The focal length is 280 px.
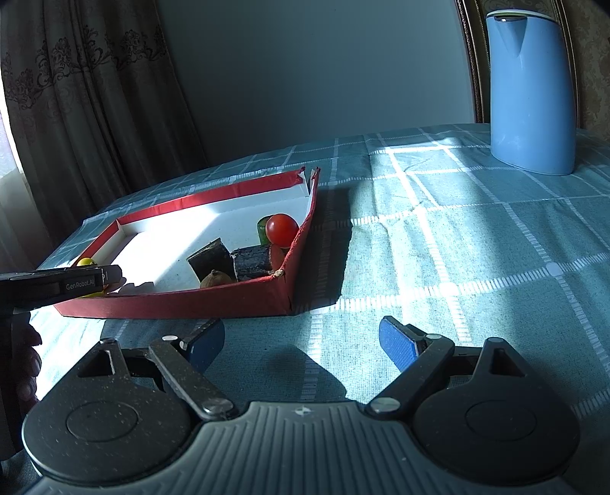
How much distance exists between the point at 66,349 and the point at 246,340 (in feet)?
0.701

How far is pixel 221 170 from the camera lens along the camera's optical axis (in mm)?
582

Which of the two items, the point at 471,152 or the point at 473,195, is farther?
the point at 471,152

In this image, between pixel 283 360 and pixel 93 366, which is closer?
pixel 93 366

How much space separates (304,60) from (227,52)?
1.175 ft

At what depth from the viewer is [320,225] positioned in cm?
27.9

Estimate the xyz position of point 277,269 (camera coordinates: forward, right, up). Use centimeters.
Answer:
(19.8, -1.7, -1.1)

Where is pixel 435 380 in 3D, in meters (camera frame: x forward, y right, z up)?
(0.070, 0.039, -0.036)

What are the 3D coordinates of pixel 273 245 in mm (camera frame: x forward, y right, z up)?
(205, -20, 6)

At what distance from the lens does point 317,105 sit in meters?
1.014

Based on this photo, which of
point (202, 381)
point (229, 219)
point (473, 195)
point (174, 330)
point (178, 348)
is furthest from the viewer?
point (229, 219)

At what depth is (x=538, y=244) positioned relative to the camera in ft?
0.567

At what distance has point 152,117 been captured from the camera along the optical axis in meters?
1.035

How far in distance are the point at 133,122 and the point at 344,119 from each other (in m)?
0.847

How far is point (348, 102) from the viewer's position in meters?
0.963

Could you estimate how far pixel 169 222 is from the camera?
37.5cm

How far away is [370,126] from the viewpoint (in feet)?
3.245

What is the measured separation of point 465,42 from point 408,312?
0.893 m

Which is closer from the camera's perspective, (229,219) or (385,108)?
(229,219)

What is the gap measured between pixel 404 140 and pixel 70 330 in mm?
582

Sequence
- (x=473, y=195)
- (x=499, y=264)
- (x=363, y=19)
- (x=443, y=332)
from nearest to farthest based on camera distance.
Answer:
(x=443, y=332), (x=499, y=264), (x=473, y=195), (x=363, y=19)

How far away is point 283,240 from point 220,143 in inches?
48.58

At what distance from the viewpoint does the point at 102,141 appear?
2.646 ft
